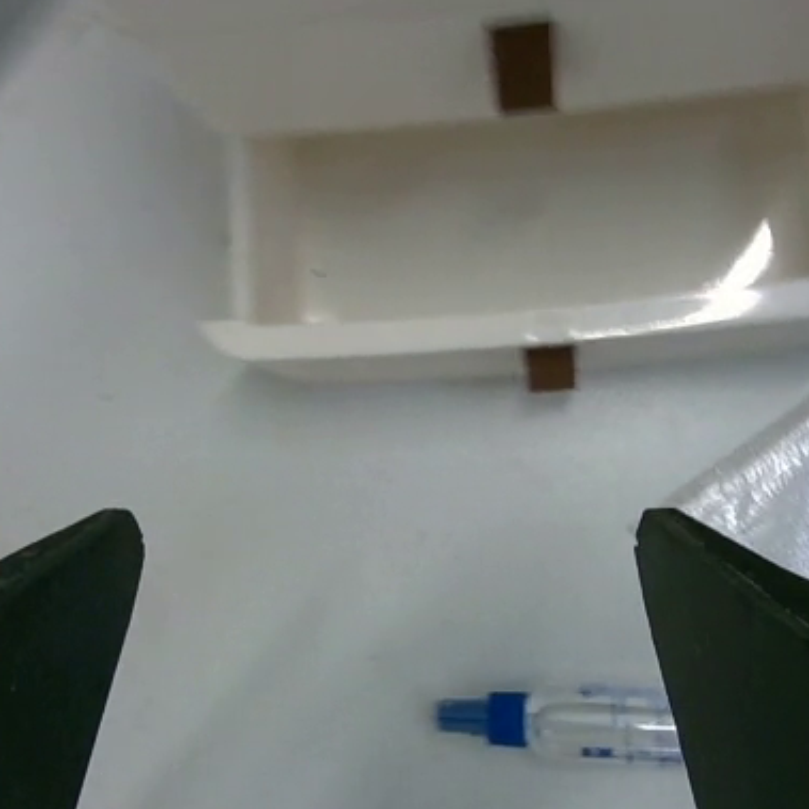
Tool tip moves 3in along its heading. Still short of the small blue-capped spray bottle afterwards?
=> No.
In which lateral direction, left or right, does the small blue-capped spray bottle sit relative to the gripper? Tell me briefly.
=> I'd say right.
